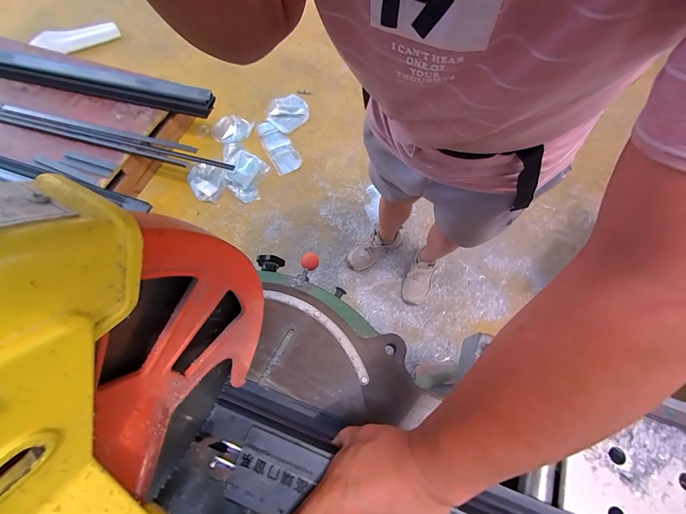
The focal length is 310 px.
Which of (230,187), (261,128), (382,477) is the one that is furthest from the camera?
(261,128)

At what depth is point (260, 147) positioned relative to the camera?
5.155 ft

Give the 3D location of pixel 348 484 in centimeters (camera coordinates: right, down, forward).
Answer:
(0.5, 19.1, 26.4)

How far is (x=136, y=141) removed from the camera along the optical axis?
4.648ft

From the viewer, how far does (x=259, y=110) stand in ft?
5.517

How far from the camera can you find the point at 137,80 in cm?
142.1

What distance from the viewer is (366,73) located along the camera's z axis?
32.2 cm

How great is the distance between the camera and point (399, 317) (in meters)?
1.241

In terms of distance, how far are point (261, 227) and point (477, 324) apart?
1.002 m

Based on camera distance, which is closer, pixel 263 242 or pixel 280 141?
pixel 263 242

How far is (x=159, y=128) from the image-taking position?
1.500m

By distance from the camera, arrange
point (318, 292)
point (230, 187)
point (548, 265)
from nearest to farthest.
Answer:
point (318, 292)
point (548, 265)
point (230, 187)

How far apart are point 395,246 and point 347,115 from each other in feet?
2.728

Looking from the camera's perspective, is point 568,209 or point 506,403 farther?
point 568,209

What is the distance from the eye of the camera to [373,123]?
578 mm

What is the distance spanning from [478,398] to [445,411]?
4.1 cm

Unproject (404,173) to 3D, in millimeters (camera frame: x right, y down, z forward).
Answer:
(126, -170, 623)

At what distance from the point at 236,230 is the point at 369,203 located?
0.613m

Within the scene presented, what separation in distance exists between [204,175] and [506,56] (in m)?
1.531

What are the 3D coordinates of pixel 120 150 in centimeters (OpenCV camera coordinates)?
(-99.0, -47.5, 140.3)

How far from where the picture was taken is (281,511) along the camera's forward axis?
28.7cm

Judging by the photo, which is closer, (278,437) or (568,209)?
(278,437)

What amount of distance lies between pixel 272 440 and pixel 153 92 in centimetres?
165.4
